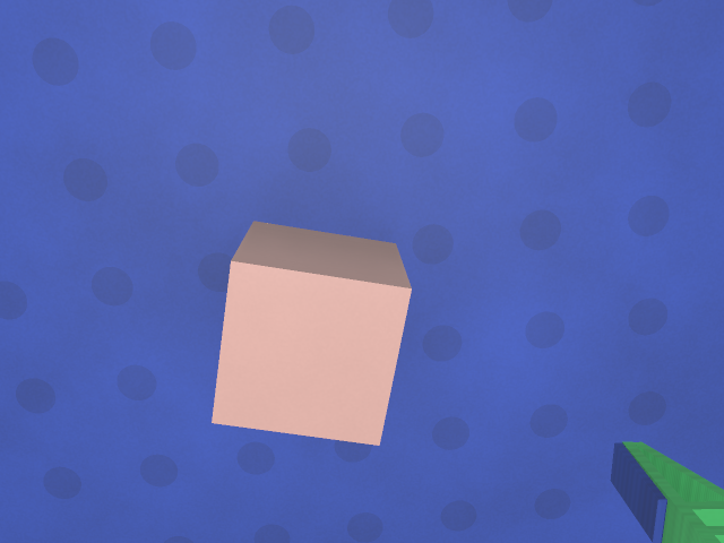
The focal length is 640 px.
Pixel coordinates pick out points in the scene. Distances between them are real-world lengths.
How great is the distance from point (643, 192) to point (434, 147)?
58mm

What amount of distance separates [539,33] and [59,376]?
16.1 centimetres

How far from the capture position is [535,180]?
172 mm

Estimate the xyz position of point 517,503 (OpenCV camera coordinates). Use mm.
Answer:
(49, 73, 202)

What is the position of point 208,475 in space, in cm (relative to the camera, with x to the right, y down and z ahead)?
(-4.7, 6.2, 19.5)

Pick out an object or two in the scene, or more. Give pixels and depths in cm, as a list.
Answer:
- cube [311,334]: 14.1 cm

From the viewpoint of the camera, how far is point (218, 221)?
0.172m

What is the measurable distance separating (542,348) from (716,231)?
2.25 inches

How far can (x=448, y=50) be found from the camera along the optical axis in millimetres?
162

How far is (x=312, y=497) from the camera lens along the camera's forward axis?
19.9 centimetres

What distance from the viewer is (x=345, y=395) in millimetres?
145

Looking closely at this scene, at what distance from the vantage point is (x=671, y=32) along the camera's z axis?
0.163 metres

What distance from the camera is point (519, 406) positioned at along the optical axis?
0.630ft

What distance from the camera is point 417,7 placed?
159 millimetres

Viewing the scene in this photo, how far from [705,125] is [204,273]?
0.457ft
